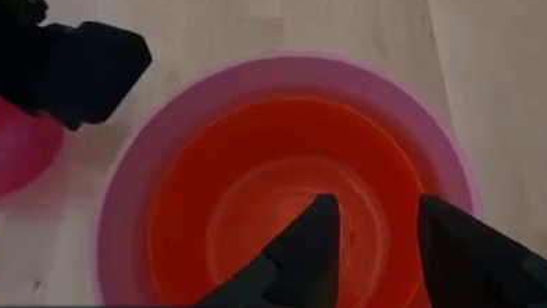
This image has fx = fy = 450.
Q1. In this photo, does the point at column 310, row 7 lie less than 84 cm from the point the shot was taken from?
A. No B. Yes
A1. B

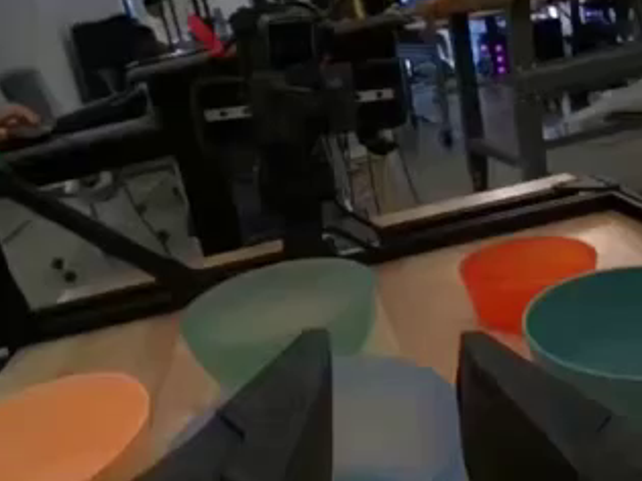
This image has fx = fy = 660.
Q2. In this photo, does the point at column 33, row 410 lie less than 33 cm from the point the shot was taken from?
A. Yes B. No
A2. B

